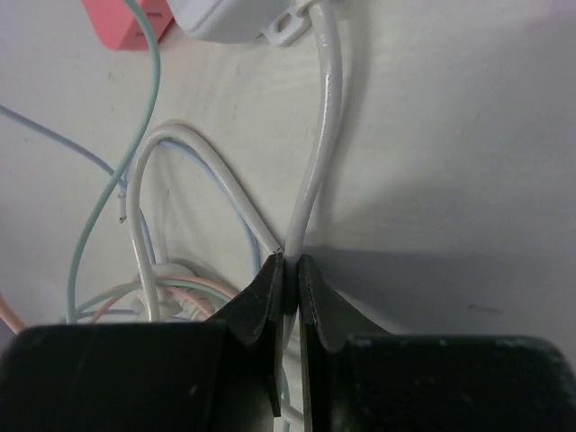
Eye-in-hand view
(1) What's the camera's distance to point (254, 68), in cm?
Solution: 13.6 centimeters
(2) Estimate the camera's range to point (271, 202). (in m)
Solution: 0.154 meters
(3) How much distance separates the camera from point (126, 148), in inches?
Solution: 8.1 inches
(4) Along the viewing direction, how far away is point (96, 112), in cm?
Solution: 21.3 centimeters
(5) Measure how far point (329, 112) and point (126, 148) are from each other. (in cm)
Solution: 14.3 centimeters
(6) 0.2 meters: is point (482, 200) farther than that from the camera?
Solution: No
